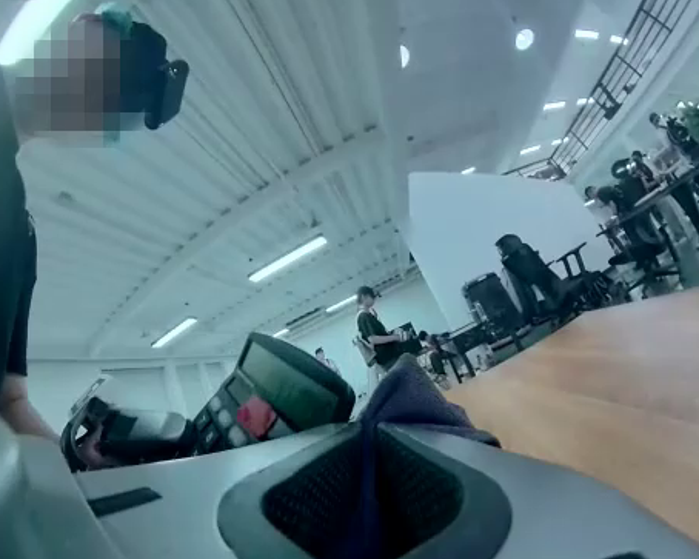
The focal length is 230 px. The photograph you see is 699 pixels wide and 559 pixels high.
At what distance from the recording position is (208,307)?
363.8 centimetres

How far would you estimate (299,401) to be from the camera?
11.4 cm

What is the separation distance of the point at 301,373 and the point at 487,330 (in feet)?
5.806

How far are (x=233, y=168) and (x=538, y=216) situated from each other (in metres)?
4.515

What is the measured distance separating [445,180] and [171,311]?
16.499 feet

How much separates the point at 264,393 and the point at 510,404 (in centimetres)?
51.3

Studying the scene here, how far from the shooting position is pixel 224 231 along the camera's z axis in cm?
226.6

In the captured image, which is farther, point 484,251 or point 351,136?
point 484,251

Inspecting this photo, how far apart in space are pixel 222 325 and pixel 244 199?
2.895m

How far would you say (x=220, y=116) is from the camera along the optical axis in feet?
4.783

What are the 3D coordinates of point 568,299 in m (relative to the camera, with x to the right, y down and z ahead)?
(1.759, 0.107, 1.404)

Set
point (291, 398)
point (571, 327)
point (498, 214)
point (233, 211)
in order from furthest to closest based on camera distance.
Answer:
point (498, 214), point (233, 211), point (571, 327), point (291, 398)

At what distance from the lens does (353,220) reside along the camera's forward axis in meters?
3.411

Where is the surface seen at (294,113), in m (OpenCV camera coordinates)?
(-0.454, -1.342, 1.697)

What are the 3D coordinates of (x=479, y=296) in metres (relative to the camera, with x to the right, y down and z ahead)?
(1.759, 0.198, 2.853)

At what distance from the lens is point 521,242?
1.612 m

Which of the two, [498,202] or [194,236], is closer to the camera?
[194,236]

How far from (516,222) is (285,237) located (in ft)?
12.029

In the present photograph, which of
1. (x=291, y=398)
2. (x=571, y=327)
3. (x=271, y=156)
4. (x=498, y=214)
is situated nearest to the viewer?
(x=291, y=398)

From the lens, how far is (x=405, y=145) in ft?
7.009

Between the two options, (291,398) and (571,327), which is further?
(571,327)

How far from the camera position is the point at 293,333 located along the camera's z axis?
17.349 feet

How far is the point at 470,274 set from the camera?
3129mm
